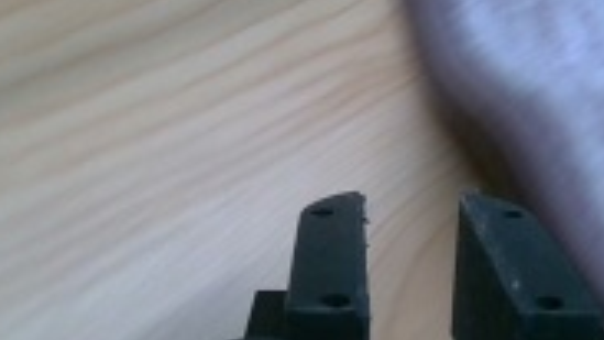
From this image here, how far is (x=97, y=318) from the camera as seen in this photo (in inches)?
4.81

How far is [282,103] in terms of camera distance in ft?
0.535

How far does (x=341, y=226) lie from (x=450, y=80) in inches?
3.57

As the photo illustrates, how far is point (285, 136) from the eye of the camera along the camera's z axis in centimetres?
15.7

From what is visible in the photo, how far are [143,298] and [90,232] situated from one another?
0.017m

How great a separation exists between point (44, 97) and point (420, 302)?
0.284 feet

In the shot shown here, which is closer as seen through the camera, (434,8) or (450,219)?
(450,219)

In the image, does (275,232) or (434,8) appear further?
(434,8)

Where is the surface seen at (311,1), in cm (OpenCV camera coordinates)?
(0.3, -4.3, 18.8)

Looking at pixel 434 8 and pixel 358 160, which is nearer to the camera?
pixel 358 160

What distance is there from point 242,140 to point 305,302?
0.081 m

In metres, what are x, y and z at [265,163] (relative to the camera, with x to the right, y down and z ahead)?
(-0.007, -0.001, 0.151)

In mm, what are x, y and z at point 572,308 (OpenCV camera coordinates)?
(28, 14, 73)

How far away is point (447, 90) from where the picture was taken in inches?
6.83

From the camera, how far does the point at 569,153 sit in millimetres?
153

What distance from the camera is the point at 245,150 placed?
0.501 ft

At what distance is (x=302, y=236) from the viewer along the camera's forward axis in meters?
0.091

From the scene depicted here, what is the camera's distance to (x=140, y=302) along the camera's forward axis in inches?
4.95

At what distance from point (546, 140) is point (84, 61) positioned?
10.2cm

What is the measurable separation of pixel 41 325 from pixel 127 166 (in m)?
0.036

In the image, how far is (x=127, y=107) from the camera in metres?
0.153
